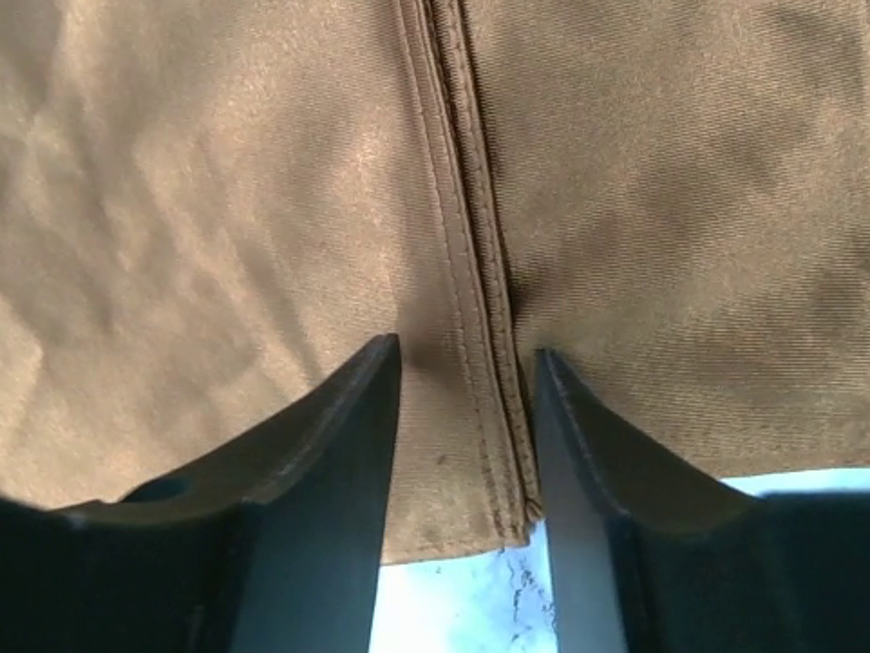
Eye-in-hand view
the napkin at pixel (179,107) depth from viewpoint (centimetres): 15.1
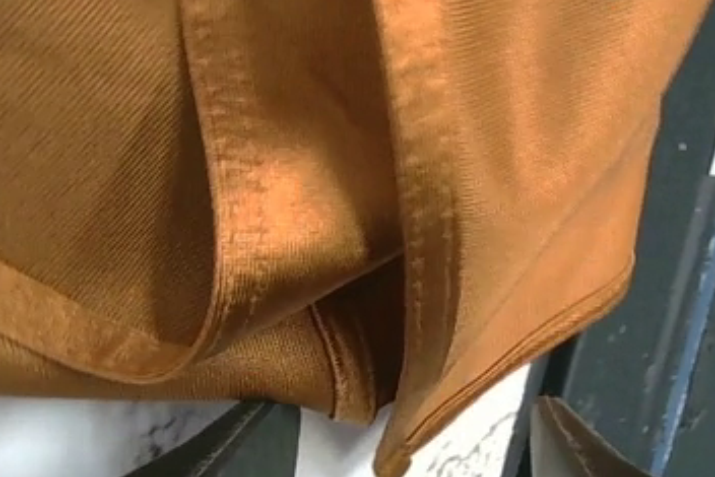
the napkin at pixel (299,84) depth from viewpoint (centimetres): 11.5
